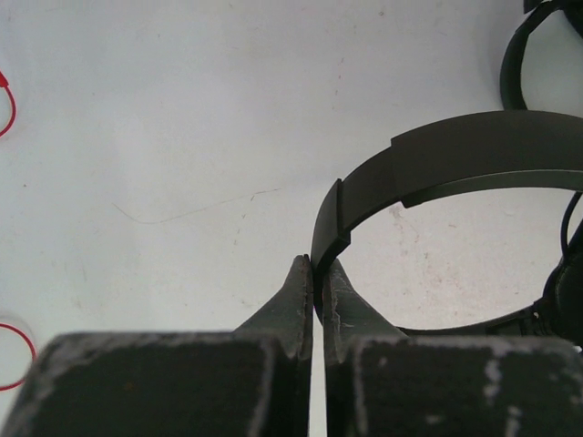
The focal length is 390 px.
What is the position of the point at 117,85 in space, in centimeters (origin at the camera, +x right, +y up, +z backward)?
(-16.9, 13.1, -39.8)

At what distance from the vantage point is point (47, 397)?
0.033 metres

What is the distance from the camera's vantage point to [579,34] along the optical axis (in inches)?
13.17

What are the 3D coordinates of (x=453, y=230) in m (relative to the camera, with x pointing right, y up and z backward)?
(0.155, -0.012, -0.363)

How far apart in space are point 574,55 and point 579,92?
0.035 m

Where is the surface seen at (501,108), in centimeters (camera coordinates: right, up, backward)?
(19.8, 10.4, -35.3)

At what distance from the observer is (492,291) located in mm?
360

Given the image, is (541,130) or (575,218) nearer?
(541,130)

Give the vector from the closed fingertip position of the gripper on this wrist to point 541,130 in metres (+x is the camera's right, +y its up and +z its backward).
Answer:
(0.052, 0.040, 0.056)

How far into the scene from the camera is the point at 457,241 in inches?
14.27

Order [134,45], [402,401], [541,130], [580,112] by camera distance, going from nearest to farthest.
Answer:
1. [402,401]
2. [541,130]
3. [580,112]
4. [134,45]

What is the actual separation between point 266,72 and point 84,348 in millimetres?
377

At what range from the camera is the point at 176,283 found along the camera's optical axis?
1.307 ft

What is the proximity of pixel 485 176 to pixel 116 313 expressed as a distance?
0.402m

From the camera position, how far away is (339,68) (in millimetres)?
371

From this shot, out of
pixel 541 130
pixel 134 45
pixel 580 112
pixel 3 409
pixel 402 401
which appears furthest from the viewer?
pixel 3 409

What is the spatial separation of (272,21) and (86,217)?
0.266 metres

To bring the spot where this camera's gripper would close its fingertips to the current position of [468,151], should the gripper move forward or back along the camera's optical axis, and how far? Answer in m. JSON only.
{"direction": "back", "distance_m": 0.056}

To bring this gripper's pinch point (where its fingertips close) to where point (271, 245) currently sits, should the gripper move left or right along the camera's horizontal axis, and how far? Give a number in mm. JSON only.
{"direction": "left", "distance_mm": 30}

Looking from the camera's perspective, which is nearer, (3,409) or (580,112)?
(580,112)

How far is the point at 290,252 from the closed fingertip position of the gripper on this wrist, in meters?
0.235

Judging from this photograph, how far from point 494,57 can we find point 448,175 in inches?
13.14

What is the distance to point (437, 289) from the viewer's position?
36.6cm

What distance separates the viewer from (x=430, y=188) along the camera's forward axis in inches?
3.65

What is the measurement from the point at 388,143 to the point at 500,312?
196 millimetres

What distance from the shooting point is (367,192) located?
0.107 metres

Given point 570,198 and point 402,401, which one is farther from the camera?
point 570,198
